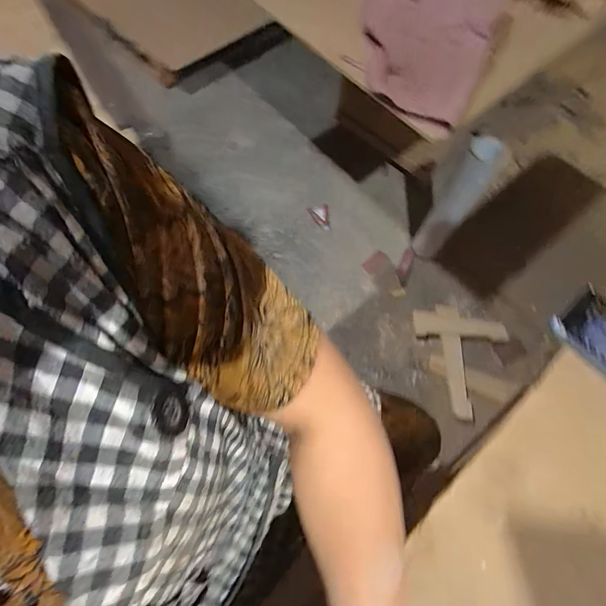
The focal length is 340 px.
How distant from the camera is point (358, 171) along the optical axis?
5.387ft

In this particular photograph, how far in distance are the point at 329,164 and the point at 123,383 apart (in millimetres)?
1455

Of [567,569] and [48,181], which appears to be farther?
[567,569]

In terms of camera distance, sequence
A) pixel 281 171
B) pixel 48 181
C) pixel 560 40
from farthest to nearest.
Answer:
pixel 281 171
pixel 560 40
pixel 48 181

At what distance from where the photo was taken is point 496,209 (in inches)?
54.26

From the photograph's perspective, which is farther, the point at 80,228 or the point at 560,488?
the point at 560,488

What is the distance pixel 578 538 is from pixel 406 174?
1282 mm

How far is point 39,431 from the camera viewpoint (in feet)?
0.434

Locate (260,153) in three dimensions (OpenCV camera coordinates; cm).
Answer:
(-17.8, -64.0, 144.4)

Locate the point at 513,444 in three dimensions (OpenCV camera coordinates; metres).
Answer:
(0.206, 0.137, 0.332)

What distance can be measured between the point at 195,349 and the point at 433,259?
1.231 metres

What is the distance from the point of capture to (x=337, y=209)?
1427 mm

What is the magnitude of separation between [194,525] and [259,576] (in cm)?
32.5

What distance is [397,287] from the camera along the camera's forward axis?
3.946 ft

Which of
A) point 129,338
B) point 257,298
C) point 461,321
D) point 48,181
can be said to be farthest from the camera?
point 461,321

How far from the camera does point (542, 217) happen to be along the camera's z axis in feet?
4.658

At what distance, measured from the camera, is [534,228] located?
55.08 inches

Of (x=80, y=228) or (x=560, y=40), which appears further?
(x=560, y=40)

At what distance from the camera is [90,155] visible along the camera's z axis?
0.140m

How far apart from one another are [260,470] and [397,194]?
1.214m

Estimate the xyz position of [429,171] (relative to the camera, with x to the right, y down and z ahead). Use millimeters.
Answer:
(482, -501, 1264)

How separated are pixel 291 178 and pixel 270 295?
141.2cm

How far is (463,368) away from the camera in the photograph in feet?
3.550
